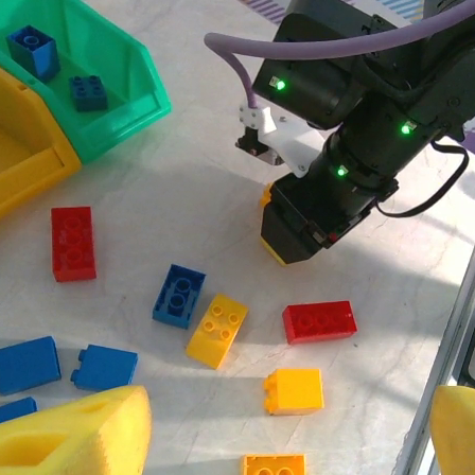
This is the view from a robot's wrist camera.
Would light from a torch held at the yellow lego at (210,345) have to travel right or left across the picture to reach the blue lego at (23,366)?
left
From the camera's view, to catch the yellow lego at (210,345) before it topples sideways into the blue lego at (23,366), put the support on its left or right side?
left
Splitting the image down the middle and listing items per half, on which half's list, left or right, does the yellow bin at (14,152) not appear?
right
